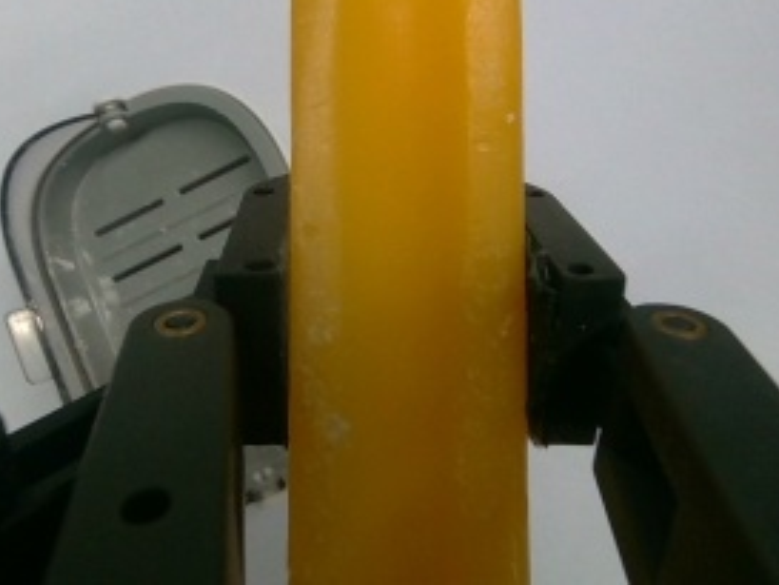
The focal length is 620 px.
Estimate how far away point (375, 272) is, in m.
0.083
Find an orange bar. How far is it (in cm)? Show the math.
Location: (406, 255)
Opposite edges: (289, 252), (523, 252)
Apparent span = 523 - 289 = 234 px
Real span ~ 3.2 cm
Depth = focal length * real span / apparent span = 620 * 3.2 / 234 = 8.5 cm
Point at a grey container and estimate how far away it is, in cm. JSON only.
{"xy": [124, 229], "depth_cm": 19.9}
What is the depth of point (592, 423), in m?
0.085
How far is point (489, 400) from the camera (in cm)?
8.2
